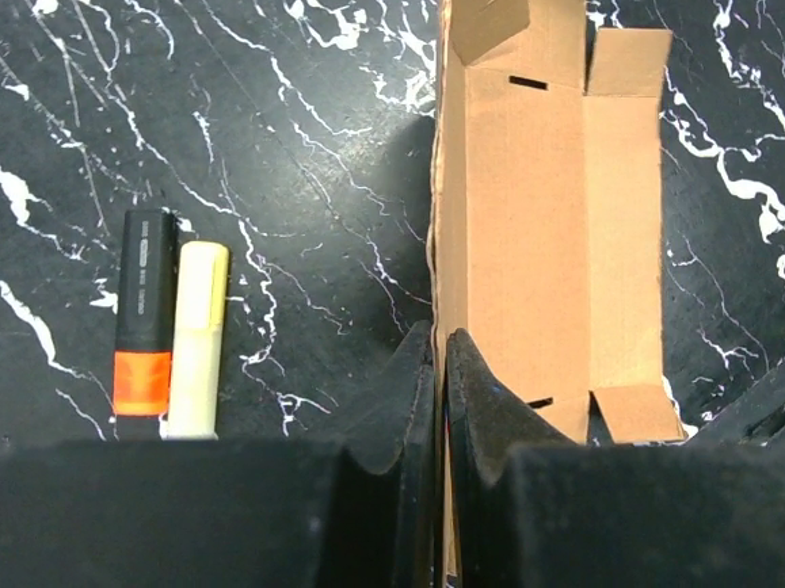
Please tell me how long the orange-banded black marker at 143,338 is.
It comes to about 11 centimeters.
Do you know how wide the orange-banded black marker at 143,338 is?
I'd put it at 3 centimeters.
Could you estimate how far the orange-banded black marker at 143,338 is from the camera?
It's about 30 centimeters away.
